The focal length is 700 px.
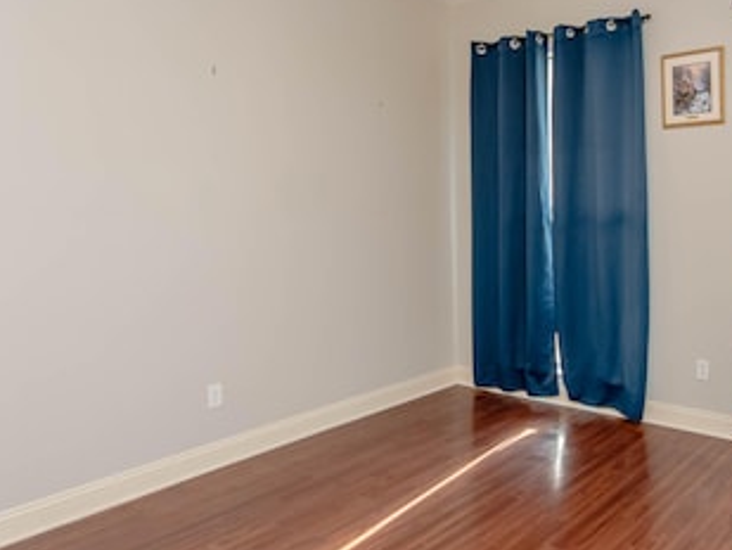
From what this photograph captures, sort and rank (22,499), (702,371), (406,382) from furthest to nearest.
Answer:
(406,382) > (702,371) > (22,499)

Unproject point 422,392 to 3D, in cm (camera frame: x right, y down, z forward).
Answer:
(41, 79, 485)

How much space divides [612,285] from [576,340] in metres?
0.44

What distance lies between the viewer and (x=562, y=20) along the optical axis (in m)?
4.29

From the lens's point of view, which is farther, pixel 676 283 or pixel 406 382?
pixel 406 382

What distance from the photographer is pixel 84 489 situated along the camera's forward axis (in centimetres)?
320

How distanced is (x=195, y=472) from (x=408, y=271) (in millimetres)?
1881

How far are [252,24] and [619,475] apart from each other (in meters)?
2.93

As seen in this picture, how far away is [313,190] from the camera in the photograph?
406 cm

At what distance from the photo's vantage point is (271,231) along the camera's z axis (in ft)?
12.6

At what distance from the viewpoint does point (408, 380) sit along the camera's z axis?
476cm

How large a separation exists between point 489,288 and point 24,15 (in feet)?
10.4

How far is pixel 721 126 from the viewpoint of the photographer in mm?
3685

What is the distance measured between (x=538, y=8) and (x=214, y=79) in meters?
2.23

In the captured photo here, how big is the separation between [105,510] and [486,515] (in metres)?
1.66

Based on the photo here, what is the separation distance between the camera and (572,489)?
127 inches

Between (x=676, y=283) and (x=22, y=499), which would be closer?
(x=22, y=499)

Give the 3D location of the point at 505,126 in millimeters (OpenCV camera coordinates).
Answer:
(950, -1002, 4583)

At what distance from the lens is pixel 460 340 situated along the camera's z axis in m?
5.11

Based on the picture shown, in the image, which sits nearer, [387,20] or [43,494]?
[43,494]

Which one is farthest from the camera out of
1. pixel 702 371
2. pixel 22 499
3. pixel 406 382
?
pixel 406 382

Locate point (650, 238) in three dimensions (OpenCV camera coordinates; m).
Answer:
(1.70, -0.22, 4.02)

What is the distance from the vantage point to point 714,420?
3847 mm
